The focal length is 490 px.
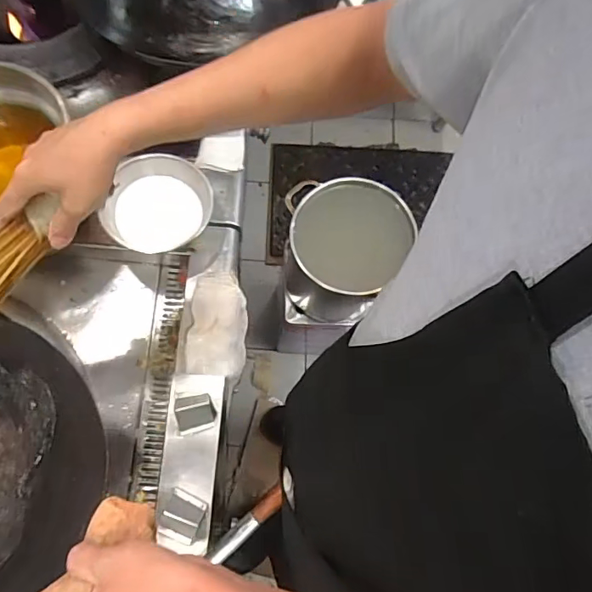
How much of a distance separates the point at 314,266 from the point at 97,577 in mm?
721

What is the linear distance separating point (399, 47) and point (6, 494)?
614 mm

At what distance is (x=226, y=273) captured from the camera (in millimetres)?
792

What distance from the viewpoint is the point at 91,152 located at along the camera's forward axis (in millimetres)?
400

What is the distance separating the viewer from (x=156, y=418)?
76.0 centimetres

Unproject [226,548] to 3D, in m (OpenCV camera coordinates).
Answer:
(-0.093, 0.325, 0.614)

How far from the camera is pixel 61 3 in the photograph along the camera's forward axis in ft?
3.422

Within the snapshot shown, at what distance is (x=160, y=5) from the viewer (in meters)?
0.858

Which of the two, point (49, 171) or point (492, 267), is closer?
point (492, 267)

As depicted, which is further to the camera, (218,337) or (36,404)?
(218,337)

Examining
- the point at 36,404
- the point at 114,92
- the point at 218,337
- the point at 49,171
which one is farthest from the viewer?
the point at 114,92

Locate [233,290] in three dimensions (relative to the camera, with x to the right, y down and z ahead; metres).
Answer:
(-0.107, -0.007, 0.783)

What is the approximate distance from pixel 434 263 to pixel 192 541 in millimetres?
536

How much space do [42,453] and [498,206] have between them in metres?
0.548

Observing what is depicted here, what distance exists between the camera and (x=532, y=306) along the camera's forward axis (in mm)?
228

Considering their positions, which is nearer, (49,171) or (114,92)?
(49,171)

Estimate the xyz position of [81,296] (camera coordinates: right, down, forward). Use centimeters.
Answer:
(-36.4, 0.2, 78.8)

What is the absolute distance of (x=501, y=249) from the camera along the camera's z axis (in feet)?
0.857

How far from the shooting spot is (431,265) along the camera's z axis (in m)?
0.313

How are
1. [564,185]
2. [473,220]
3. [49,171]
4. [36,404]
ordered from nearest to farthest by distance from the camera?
[564,185] → [473,220] → [49,171] → [36,404]

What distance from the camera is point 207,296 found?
2.496ft

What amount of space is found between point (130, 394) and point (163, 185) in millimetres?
339

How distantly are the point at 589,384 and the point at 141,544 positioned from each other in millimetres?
342
